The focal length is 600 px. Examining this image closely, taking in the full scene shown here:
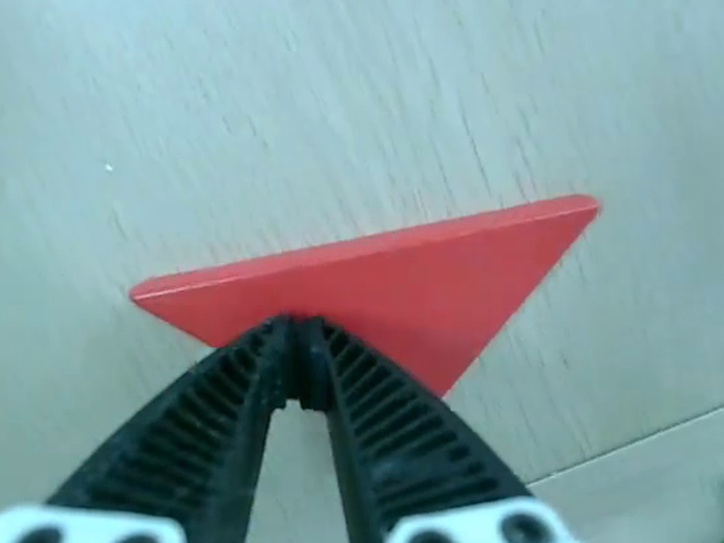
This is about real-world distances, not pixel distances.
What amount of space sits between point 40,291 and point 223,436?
0.065m

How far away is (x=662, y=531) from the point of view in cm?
16.1

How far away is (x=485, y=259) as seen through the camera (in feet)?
0.418

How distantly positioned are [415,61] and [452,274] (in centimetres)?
4.4

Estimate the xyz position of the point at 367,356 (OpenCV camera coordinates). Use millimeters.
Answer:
(1, 16, 113)

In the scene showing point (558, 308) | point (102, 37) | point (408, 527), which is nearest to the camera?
point (408, 527)

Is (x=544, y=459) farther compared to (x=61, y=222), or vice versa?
(x=544, y=459)

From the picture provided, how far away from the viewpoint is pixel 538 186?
0.128 m

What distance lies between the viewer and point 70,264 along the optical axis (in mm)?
130

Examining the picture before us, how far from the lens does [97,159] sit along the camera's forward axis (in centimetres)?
12.2

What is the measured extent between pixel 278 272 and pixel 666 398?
0.318ft

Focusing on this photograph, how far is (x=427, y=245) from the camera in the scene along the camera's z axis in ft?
0.411

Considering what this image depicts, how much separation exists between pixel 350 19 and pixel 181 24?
0.033 m

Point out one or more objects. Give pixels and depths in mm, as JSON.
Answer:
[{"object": "red triangle", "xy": [399, 284], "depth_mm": 129}]

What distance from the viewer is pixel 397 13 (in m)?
0.115

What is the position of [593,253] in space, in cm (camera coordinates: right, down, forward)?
(5.0, -0.4, 13.3)

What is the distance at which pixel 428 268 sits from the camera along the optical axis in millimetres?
127

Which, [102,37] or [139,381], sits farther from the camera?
[139,381]
